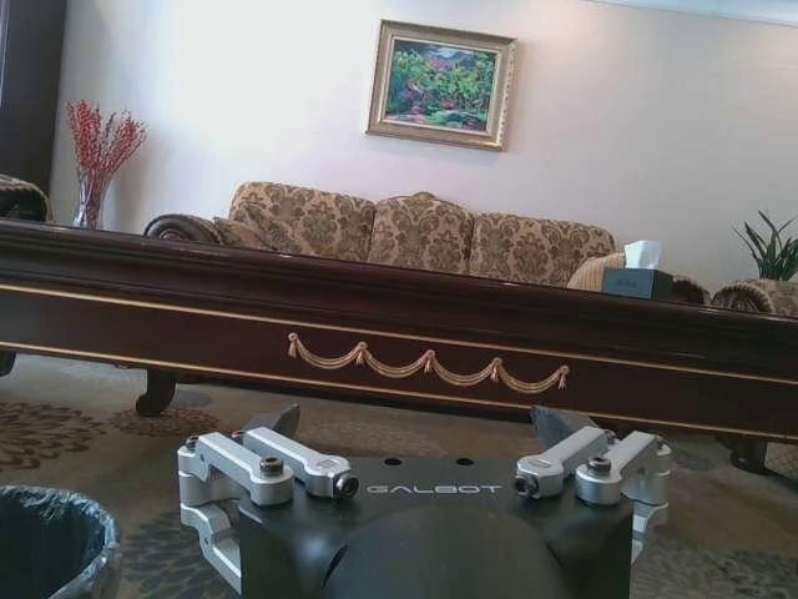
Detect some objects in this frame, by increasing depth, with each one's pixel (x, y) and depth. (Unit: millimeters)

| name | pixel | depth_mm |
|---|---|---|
| black trash can | [55, 543] | 410 |
| brown floral carpet | [731, 533] | 1139 |
| tissue box | [625, 282] | 1143 |
| brown patterned sofa | [761, 296] | 1670 |
| brown patterned cushion | [235, 233] | 2020 |
| brown patterned cushion | [589, 276] | 2303 |
| brown patterned cushion | [288, 219] | 2501 |
| brown patterned cushion | [504, 246] | 2524 |
| brown patterned cushion | [422, 231] | 2547 |
| brown patterned sofa | [420, 230] | 2548 |
| green potted plant | [776, 257] | 2601 |
| glass vase | [92, 192] | 2634 |
| red branch bouquet | [101, 146] | 2664 |
| framed landscape painting | [440, 85] | 2818 |

